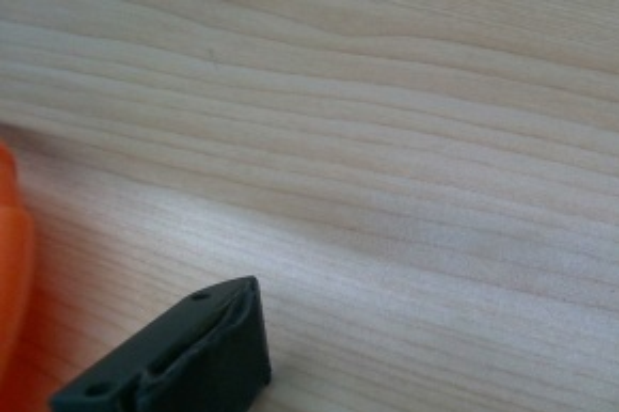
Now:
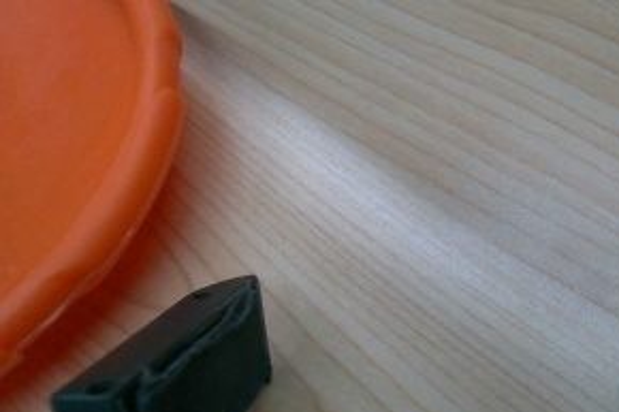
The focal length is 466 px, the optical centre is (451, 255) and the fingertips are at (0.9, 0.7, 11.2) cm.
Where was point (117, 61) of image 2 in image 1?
out of view
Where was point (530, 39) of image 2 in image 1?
[387, 62]
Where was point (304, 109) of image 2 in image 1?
[178, 192]
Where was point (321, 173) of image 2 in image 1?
[215, 251]
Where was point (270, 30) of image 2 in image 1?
[118, 123]
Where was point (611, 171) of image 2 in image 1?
[501, 163]
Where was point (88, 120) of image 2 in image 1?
out of view
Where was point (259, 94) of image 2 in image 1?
[124, 190]
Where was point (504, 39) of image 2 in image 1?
[362, 68]
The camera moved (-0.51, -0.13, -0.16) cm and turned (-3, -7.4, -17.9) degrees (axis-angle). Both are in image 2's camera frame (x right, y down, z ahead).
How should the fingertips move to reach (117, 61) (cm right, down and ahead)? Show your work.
Match in image 1: out of view, so can't triangulate
Depth ≈ 12.7 cm
Right of the camera = (x − centre x) × depth ÷ focal length = (117 − 451) × 12.7 ÷ 466 = -9.1 cm
Down from the camera = (y − centre y) × depth ÷ focal length = (61 − 255) × 12.7 ÷ 466 = -5.3 cm
Offset = (right, down, depth) − fingertips = (-9.1, -5.3, 12.7) − (0.9, 0.7, 11.2) = (-10.0, -6.0, 1.5) cm
Is that point where the fingertips would close? no
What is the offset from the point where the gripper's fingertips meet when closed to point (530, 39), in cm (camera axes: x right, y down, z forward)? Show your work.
Match in image 1: (387, 62)
Lens distortion: small
Corrected for the turn = (387, 62) rotated by (3, 7.4, 17.9) degrees = (513, 32)
Parallax in x = 513 − 530 = -17 px
Pixels from centre = 513 − 451 = 62 px
Depth = (focal length × move right − pixels from centre × move ahead) ÷ parallax = (466 × (-0.51) − 62 × (-0.16)) ÷ (-17) = (-237.66 − (-9.92)) ÷ (-17) = -227.74 ÷ (-17) = 13.4 cm
Right of the camera = (x − centre x) × depth ÷ focal length = (530 − 451) × 13.4 ÷ 466 = 2.3 cm
Down from the camera = (y − centre y) × depth ÷ focal length = (39 − 255) × 13.4 ÷ 466 = -6.2 cm
Offset = (right, down, depth) − fingertips = (2.3, -6.2, 13.4) − (0.9, 0.7, 11.2) = (1.4, -6.9, 2.2) cm
Is that point where the fingertips would close? no
